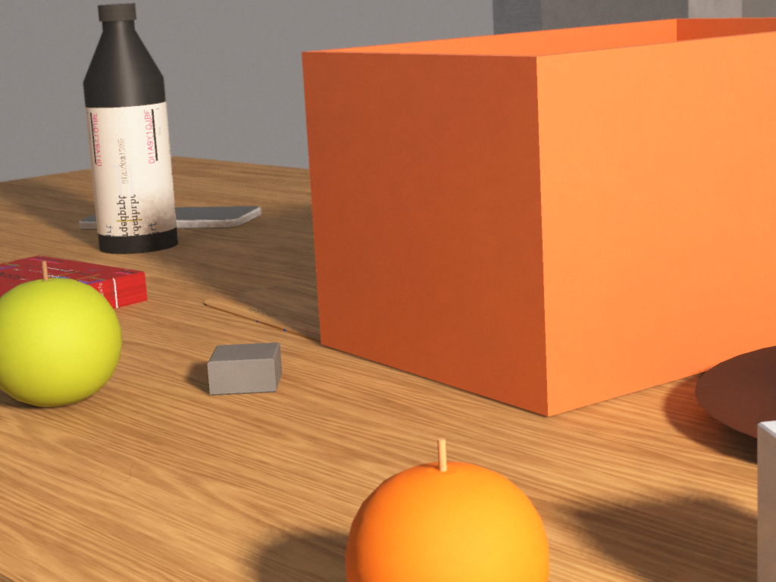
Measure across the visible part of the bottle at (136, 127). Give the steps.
Real size ≈ 6.4 cm
Edge pixels: (88, 132), (167, 124)
Size in pixels = √((167 - 88)² + (132 - 124)²) = 79 px
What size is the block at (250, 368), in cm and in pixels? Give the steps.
Real size ≈ 3.9 cm
Edge pixels: (207, 370), (281, 367)
Size in pixels = √((281 - 207)² + (370 - 367)²) = 74 px
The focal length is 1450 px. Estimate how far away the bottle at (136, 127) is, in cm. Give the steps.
Distance from the camera = focal length · real size / size in pixels = 1450 · 6.4 / 79 = 117.5 cm
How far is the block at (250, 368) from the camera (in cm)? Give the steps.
Distance from the camera = focal length · real size / size in pixels = 1450 · 3.9 / 74 = 76.4 cm
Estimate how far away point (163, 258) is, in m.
1.153
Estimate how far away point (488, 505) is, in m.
0.437
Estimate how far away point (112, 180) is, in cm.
117.1
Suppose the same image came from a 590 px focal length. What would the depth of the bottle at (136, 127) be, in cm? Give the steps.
Distance from the camera = focal length · real size / size in pixels = 590 · 6.4 / 79 = 47.8 cm
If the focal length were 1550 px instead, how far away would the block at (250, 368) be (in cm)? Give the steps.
Distance from the camera = focal length · real size / size in pixels = 1550 · 3.9 / 74 = 81.7 cm
